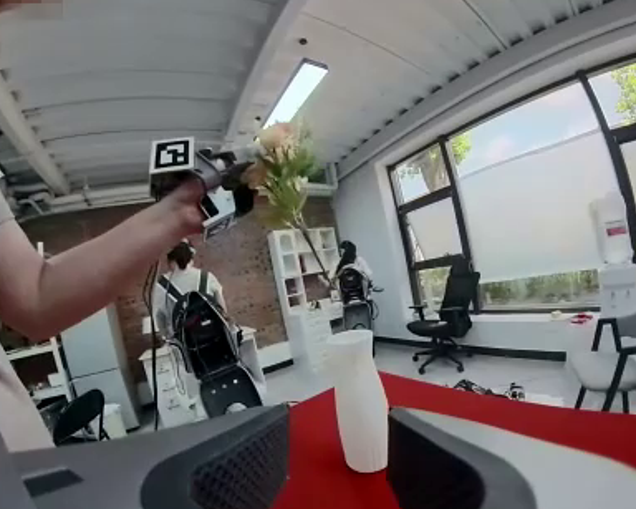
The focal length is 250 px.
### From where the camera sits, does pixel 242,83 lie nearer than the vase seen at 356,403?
no

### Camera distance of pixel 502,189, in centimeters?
approx. 230.5 centimeters

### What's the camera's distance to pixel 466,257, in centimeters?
approx. 264.1 centimeters

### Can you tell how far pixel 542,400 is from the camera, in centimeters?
approx. 117.4 centimeters

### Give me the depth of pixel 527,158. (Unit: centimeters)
approx. 203.4 centimeters

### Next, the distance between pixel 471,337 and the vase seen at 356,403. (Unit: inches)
approx. 105.6 inches

